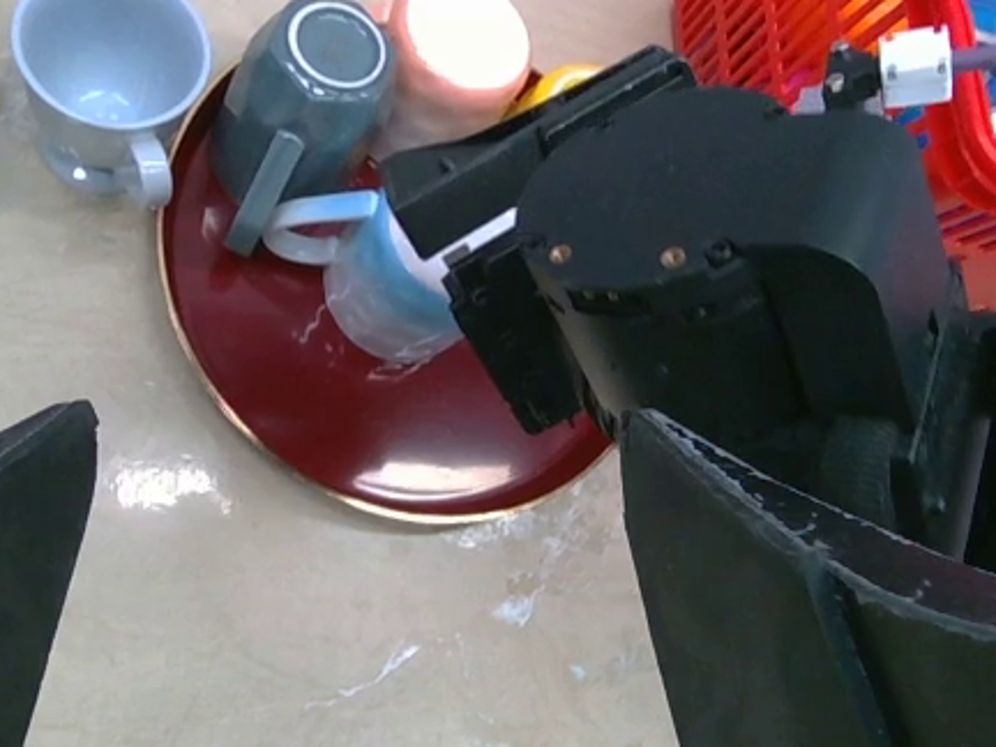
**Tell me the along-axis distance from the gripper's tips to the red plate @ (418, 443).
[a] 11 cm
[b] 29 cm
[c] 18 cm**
c

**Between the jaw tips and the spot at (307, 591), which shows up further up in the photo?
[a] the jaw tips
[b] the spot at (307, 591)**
a

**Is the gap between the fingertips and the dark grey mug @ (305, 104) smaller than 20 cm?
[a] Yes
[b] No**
b

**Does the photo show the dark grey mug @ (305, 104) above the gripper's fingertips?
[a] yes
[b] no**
a

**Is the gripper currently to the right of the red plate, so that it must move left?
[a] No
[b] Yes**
a

